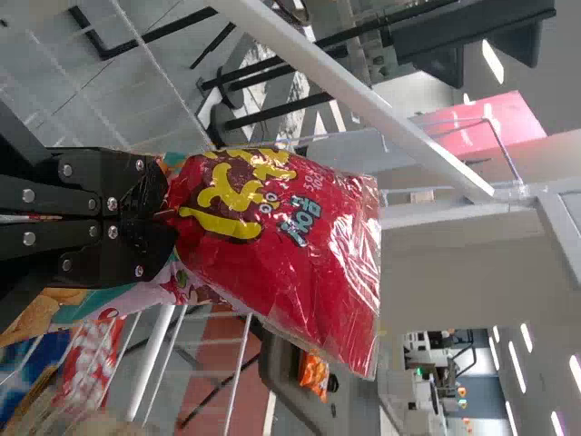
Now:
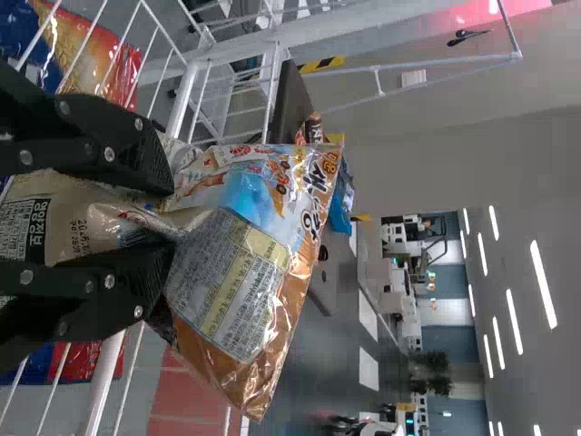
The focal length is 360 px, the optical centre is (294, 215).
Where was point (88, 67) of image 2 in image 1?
hidden
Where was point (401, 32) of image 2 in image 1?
[408, 156]
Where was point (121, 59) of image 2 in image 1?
hidden
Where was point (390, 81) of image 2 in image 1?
[399, 201]
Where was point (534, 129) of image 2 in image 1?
[547, 250]
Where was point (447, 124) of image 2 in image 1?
[458, 244]
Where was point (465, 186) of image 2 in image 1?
[484, 304]
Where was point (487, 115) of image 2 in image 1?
[497, 236]
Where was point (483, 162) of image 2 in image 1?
[499, 280]
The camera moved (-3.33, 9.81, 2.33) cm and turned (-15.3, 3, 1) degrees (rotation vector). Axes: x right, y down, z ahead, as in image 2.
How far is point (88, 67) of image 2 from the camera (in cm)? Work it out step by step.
In image 1: hidden, so can't triangulate
Depth: about 27.7 cm
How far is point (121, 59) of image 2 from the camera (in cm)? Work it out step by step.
In image 1: hidden, so can't triangulate
Depth: about 30.2 cm
